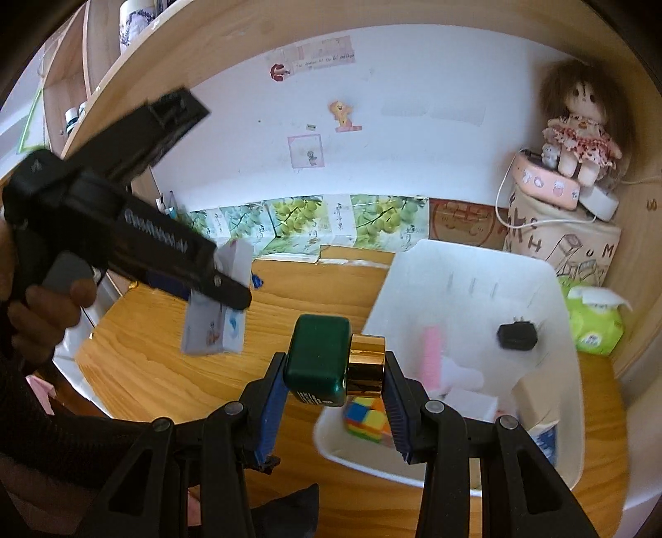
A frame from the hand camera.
Question: Of the surface at <160, 276> and the surface at <392, 199>, which has the smaller depth?
Answer: the surface at <160, 276>

Question: Is the surface at <212, 424> more than 13 centimetres from where the picture was taken? Yes or no?
Answer: no

Question: Guess how far the surface at <411, 325> is from the lens. In cm, please. Don't use digits.
Answer: thirty-six centimetres

Question: distance camera the surface at <486, 178>
In cm, please. Don't use digits.
Answer: thirty-seven centimetres

Question: What's the camera depth reading for the surface at <267, 305> (cm)? Don't use digits.
Answer: forty-five centimetres

Question: In the actual world, the surface at <252, 135> is how far from the surface at <392, 199> (cm)? Don't use digits.
Answer: thirty-three centimetres

